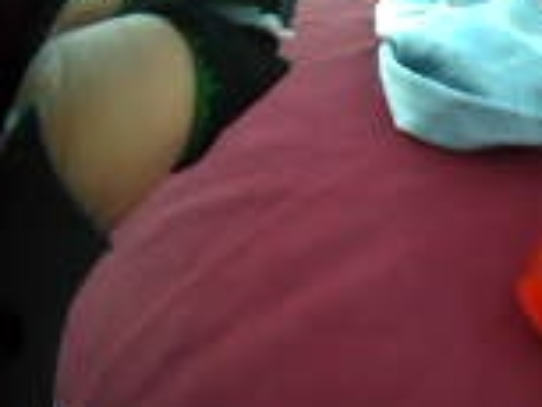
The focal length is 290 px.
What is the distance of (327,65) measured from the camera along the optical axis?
22.4cm

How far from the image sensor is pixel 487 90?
0.130m

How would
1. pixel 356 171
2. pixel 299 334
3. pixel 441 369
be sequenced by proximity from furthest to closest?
pixel 356 171 > pixel 299 334 > pixel 441 369

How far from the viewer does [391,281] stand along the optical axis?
4.57 inches

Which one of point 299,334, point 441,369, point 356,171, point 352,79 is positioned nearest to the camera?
point 441,369

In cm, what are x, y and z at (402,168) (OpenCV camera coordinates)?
(6.8, -2.0, 14.6)

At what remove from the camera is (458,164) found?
13.7 centimetres

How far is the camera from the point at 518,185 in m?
0.119

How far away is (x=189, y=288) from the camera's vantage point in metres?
0.148

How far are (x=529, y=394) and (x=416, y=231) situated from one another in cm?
9.6

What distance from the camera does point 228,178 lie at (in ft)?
0.585

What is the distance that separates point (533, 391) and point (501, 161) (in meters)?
0.132

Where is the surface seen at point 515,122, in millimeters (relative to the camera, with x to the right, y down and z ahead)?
(111, -48, 104)

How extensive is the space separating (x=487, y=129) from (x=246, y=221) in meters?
0.133

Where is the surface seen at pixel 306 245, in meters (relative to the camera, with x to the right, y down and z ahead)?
(0.017, 0.020, 0.138)

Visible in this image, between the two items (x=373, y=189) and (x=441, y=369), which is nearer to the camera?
(x=441, y=369)

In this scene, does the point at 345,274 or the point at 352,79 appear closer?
the point at 345,274

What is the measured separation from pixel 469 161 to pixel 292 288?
119mm

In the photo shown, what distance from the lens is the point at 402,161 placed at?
14.9 centimetres

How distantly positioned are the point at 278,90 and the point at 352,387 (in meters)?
0.199

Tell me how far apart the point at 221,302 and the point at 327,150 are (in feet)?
0.323

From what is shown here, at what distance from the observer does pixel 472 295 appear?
10.0cm

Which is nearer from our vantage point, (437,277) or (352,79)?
(437,277)
